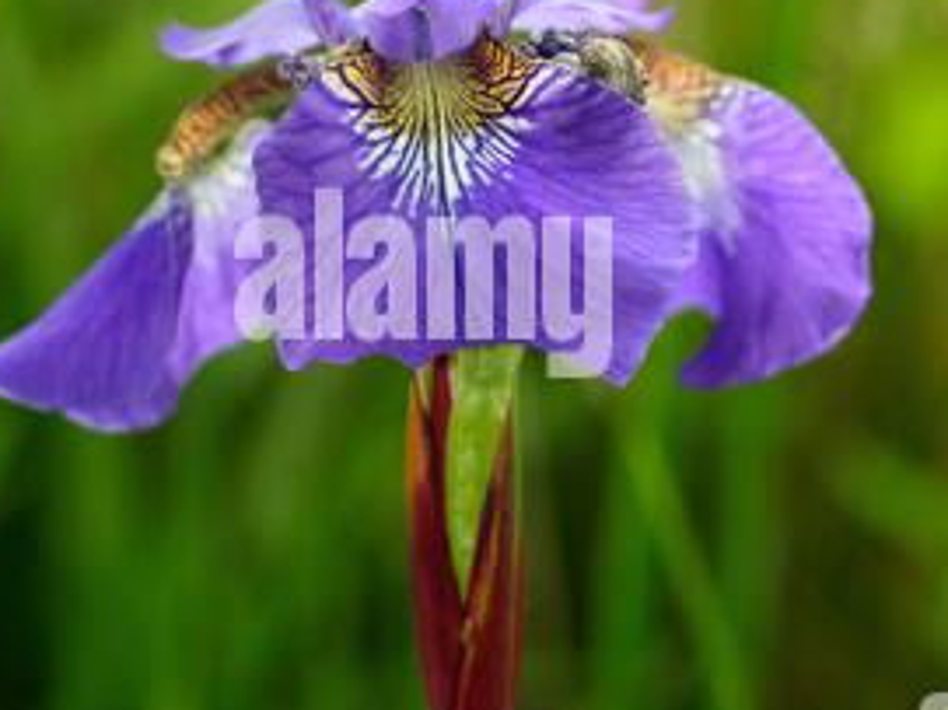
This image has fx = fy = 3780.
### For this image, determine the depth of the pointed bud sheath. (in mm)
356

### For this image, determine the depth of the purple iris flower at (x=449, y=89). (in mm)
361

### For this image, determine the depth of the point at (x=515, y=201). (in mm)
344

